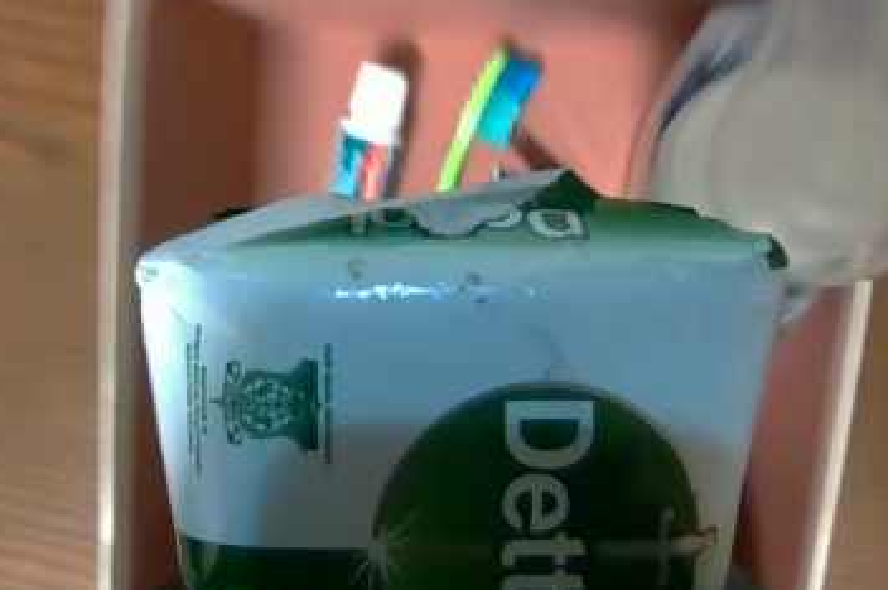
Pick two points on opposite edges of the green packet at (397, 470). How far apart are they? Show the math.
Physical size ≈ 4.9 cm
Endpoints: (167, 470), (742, 470)
Size in pixels = 742 − 167 = 575 px
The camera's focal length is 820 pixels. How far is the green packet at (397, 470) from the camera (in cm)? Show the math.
Depth = focal length × physical size / size in pixels = 820 × 4.9 / 575 = 7.0 cm
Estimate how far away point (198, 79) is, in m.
0.243
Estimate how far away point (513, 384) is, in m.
0.066
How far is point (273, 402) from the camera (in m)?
0.065
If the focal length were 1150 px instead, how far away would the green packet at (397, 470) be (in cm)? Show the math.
Depth = focal length × physical size / size in pixels = 1150 × 4.9 / 575 = 9.8 cm
